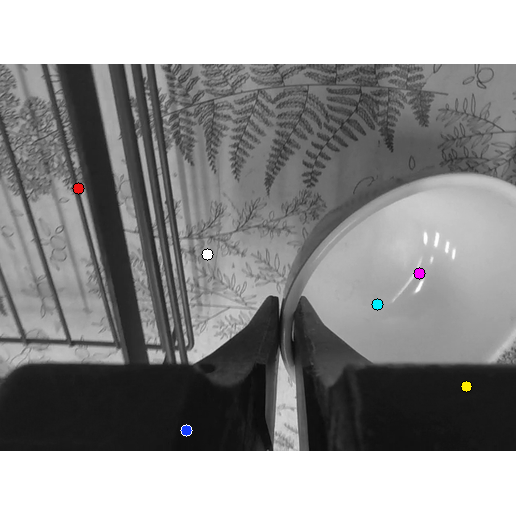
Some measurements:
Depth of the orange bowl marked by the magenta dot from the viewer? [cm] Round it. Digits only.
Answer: 17
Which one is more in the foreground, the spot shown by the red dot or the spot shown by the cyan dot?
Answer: spot shown by the cyan dot
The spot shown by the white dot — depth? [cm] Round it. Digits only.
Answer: 21
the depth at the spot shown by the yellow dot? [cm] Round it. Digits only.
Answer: 3
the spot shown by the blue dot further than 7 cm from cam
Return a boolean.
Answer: False
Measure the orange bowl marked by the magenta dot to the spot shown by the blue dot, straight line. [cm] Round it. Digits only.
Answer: 16
